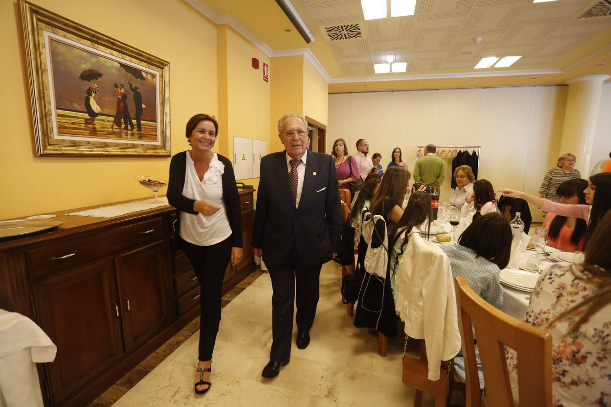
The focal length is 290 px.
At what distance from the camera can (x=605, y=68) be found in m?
5.24

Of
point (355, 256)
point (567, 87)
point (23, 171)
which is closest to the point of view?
point (23, 171)

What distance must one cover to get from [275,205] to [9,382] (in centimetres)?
140

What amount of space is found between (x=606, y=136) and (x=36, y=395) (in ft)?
31.5

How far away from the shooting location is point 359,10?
3438mm

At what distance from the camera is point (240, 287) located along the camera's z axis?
3158 mm

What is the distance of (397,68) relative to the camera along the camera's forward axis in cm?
553

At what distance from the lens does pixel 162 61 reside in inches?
104

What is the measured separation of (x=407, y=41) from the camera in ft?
14.1

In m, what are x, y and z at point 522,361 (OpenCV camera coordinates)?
(0.55, 0.40, 0.74)

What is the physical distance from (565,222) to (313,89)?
416 cm

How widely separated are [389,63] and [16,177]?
17.7ft

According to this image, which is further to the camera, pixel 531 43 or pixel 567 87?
pixel 567 87

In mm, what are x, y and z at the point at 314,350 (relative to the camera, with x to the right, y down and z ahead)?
(66, 1104, 2152)

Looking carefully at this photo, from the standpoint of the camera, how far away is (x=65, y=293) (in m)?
1.50

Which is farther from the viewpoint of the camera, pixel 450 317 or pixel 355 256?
pixel 355 256

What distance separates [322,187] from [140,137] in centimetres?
172

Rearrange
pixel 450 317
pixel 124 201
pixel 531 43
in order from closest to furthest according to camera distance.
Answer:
pixel 450 317 → pixel 124 201 → pixel 531 43

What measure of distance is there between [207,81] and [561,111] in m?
7.52

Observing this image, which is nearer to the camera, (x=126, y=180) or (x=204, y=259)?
(x=204, y=259)

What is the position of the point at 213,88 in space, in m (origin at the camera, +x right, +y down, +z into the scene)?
(-1.11, -1.39, 3.46)

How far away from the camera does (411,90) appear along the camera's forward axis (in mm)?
6969

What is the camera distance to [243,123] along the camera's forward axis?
3.91 meters
